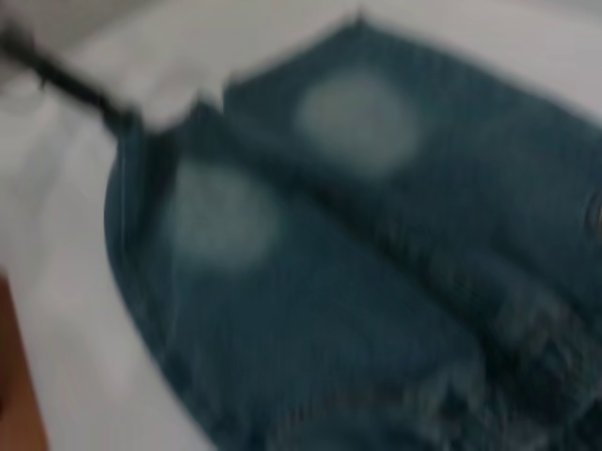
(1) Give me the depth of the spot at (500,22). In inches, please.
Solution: about 21.3 inches
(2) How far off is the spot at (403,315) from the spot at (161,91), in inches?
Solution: about 16.6 inches
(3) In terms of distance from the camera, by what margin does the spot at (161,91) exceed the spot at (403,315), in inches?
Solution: about 10.9 inches
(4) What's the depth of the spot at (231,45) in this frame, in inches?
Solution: about 26.4 inches
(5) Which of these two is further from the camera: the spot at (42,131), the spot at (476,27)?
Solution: the spot at (42,131)
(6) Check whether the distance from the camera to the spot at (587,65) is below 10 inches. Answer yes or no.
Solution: no
